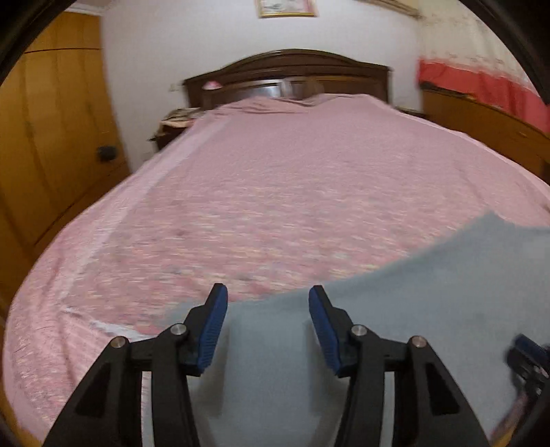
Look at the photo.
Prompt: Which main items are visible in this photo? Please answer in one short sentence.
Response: The photo shows a bed with a pink patterned cover and a headboard, a gray cloth, a wooden cabinet, a curtain and black gripper fingers.

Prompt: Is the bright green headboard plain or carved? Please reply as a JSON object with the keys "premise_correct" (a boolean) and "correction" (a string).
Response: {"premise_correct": false, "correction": "The headboard is dark brown, not bright green."}

Prompt: For this photo, is the cloth seen at (412, 309) or the spot at (327, 101) closer to the camera?
Response: Of the cloth seen at (412, 309) and the spot at (327, 101), the camera is closer to the cloth seen at (412, 309).

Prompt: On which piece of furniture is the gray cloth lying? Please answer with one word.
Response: Bed

